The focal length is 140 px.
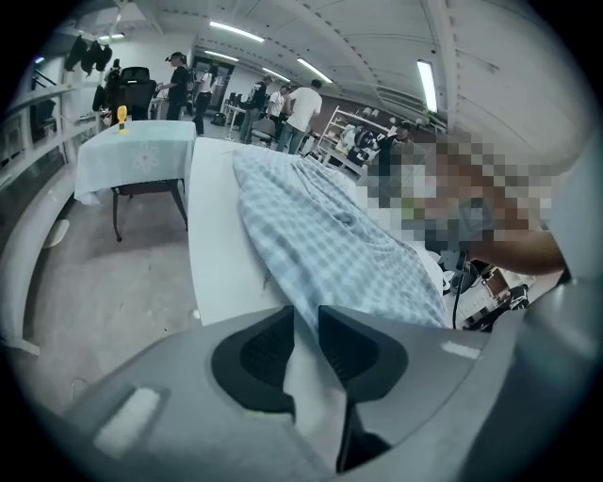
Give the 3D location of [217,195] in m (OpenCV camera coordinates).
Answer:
(-0.128, -0.059, 0.185)

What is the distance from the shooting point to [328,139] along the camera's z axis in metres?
3.809

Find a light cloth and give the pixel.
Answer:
(141, 155)

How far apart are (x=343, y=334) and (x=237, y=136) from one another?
4.579m

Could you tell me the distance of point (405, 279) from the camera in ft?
0.775

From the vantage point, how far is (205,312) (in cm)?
8.8

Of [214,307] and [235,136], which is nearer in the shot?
[214,307]

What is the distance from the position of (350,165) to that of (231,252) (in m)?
1.987

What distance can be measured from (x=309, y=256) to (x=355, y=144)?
2.122m

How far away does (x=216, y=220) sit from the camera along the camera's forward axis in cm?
15.3

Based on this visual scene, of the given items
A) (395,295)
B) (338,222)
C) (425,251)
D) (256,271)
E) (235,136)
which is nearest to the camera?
(256,271)

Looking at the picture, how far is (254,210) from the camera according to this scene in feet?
0.569

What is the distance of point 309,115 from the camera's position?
81.73 inches

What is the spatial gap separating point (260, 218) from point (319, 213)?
110 millimetres

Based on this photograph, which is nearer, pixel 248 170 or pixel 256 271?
pixel 256 271

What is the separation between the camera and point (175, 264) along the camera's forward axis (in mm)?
699

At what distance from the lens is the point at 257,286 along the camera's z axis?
4.84 inches

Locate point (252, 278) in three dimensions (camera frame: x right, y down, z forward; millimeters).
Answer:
(-49, 40, 126)
